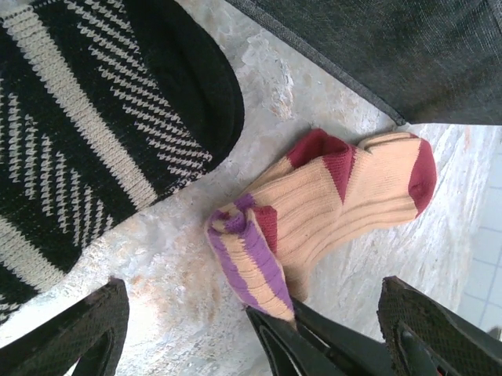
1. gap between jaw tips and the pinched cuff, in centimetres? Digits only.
4.6
